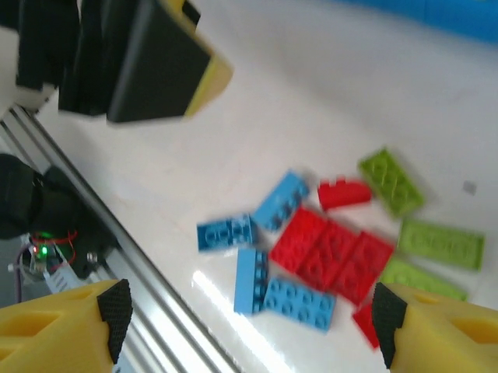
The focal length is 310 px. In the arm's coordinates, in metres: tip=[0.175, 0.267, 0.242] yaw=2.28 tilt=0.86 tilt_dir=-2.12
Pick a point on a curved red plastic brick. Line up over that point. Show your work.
Curved red plastic brick: at (343, 193)
Going straight down, the gripper lands at: (326, 294)
Error right in the picture ~ 0.024 m
Error up in the picture ~ 0.090 m
Picture right, in the arm's axes = (cos(yaw), sin(yaw)) = (cos(2.28), sin(2.28)) = (-0.651, 0.759)
Picture up, in the arm's axes = (-sin(yaw), cos(yaw)) = (-0.759, -0.651)
Move = error right * picture right + error up * picture up = 0.024 * (-0.651, 0.759) + 0.090 * (-0.759, -0.651) = (-0.084, -0.040) m
Goal = tip + move = (0.175, 0.267) + (-0.084, -0.040) = (0.091, 0.227) m
Length of the move = sqrt((-0.084)**2 + (-0.040)**2) = 0.093 m
Lined up before the move (within 0.02 m)? 0.093 >= 0.02, so no
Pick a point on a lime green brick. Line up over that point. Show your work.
Lime green brick: at (398, 271)
Going straight down, the gripper lands at: (326, 294)
Error right in the picture ~ 0.064 m
Error up in the picture ~ 0.020 m
Picture right, in the arm's axes = (cos(yaw), sin(yaw)) = (cos(2.28), sin(2.28)) = (-0.651, 0.759)
Picture up, in the arm's axes = (-sin(yaw), cos(yaw)) = (-0.759, -0.651)
Move = error right * picture right + error up * picture up = 0.064 * (-0.651, 0.759) + 0.020 * (-0.759, -0.651) = (-0.057, 0.036) m
Goal = tip + move = (0.175, 0.267) + (-0.057, 0.036) = (0.118, 0.303) m
Length of the move = sqrt((-0.057)**2 + 0.036**2) = 0.067 m
Lined up before the move (within 0.02 m)? 0.067 >= 0.02, so no
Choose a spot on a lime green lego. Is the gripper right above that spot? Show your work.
Lime green lego: at (383, 174)
Going straight down, the gripper lands at: (326, 294)
Error right in the picture ~ 0.062 m
Error up in the picture ~ 0.109 m
Picture right, in the arm's axes = (cos(yaw), sin(yaw)) = (cos(2.28), sin(2.28)) = (-0.651, 0.759)
Picture up, in the arm's axes = (-sin(yaw), cos(yaw)) = (-0.759, -0.651)
Move = error right * picture right + error up * picture up = 0.062 * (-0.651, 0.759) + 0.109 * (-0.759, -0.651) = (-0.123, -0.024) m
Goal = tip + move = (0.175, 0.267) + (-0.123, -0.024) = (0.052, 0.243) m
Length of the move = sqrt((-0.123)**2 + (-0.024)**2) = 0.125 m
Lined up (within 0.02 m)? 0.125 >= 0.02, so no
